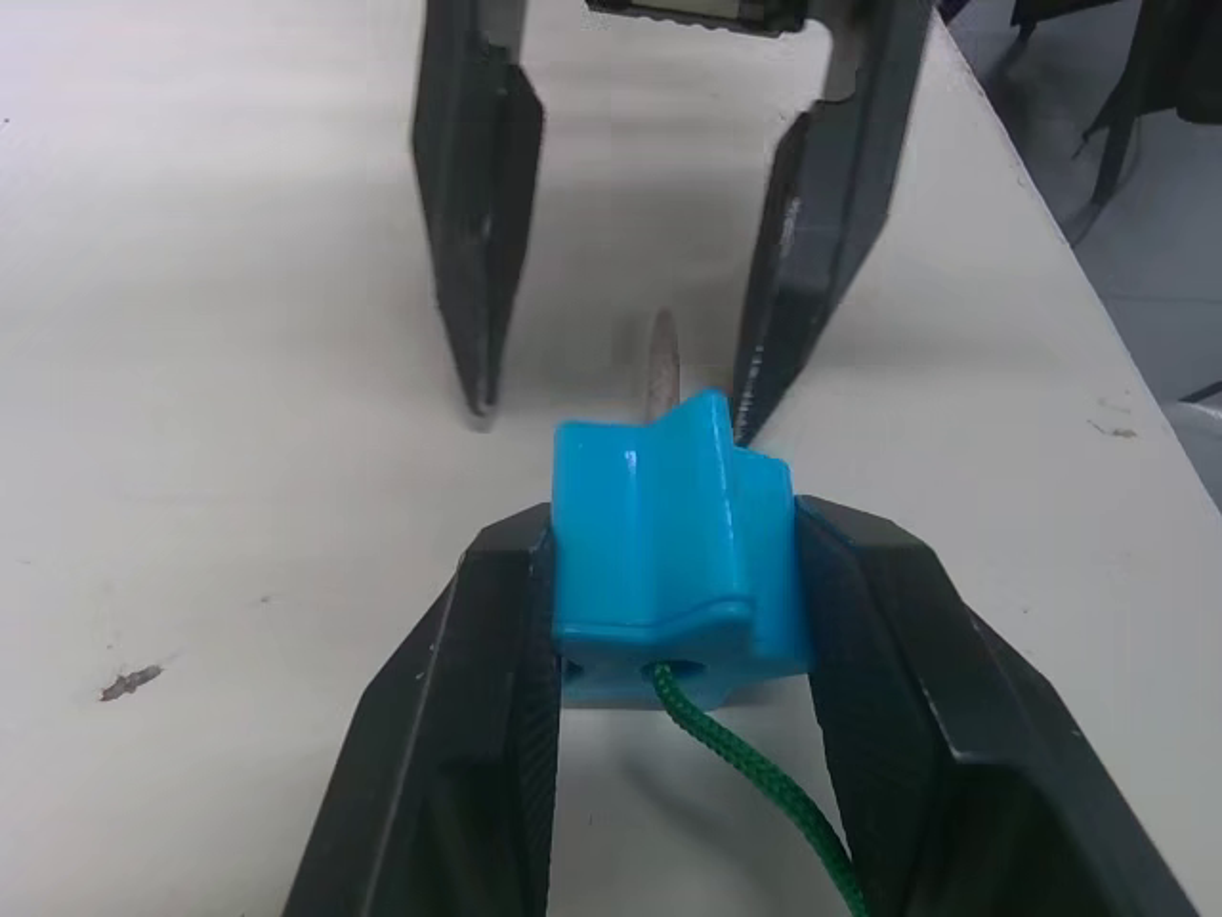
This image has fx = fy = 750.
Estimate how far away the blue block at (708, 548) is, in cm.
9.1
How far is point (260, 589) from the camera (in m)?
0.10
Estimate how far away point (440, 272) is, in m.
0.11
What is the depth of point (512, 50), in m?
0.11
